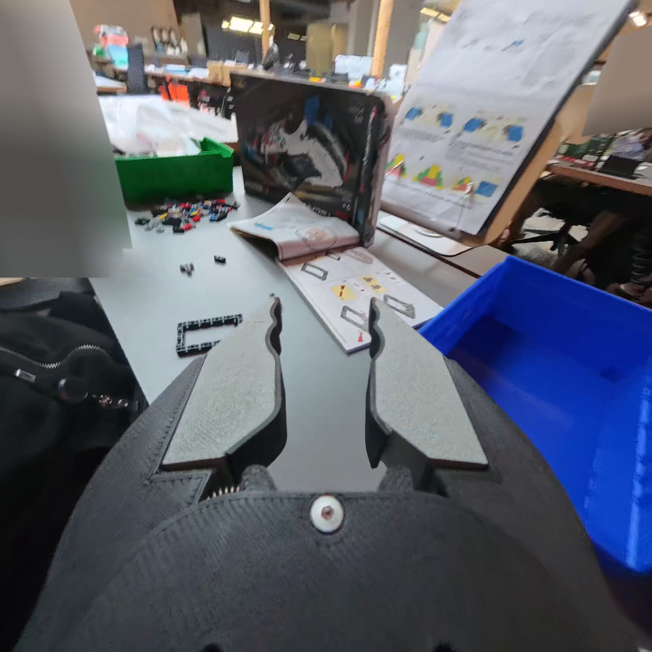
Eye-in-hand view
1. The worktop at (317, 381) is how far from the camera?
It's 13.3 inches away.
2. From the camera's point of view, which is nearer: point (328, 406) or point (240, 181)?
Point (328, 406).
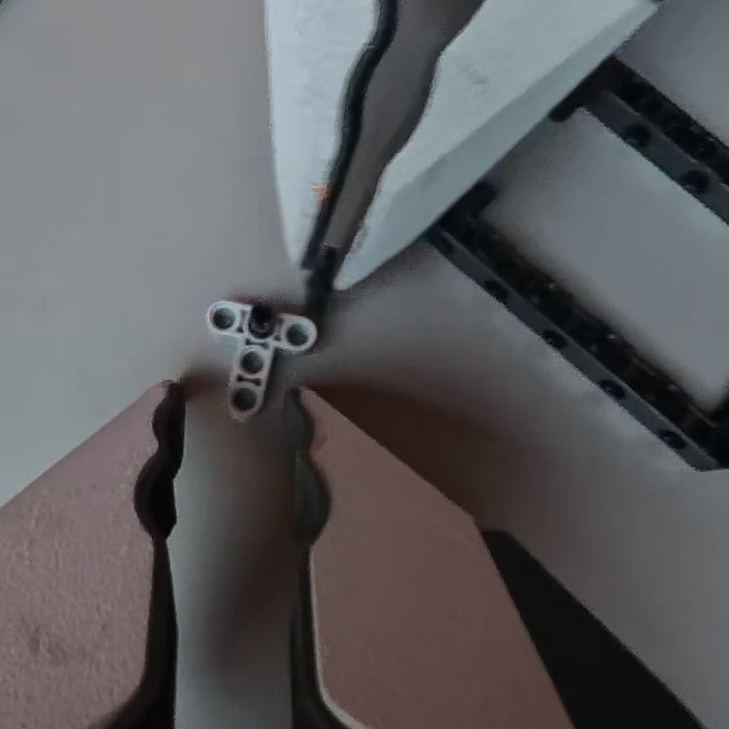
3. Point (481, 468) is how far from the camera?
It's 6.2 inches away.
